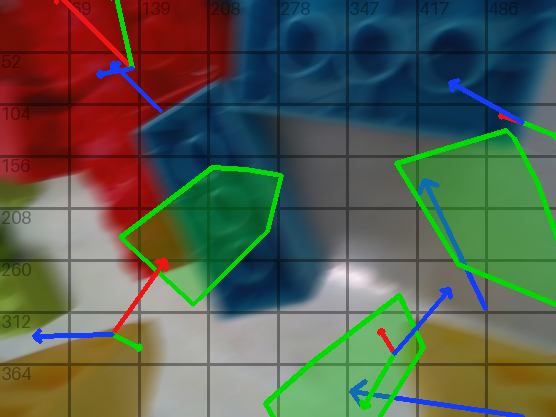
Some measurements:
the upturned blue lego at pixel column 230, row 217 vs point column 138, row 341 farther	the upturned blue lego at pixel column 230, row 217
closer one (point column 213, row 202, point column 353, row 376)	point column 213, row 202
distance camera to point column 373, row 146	9.9 centimeters
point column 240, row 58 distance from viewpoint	8.5 centimeters
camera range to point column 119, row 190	11.6 centimeters
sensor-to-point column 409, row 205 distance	10.0 centimeters
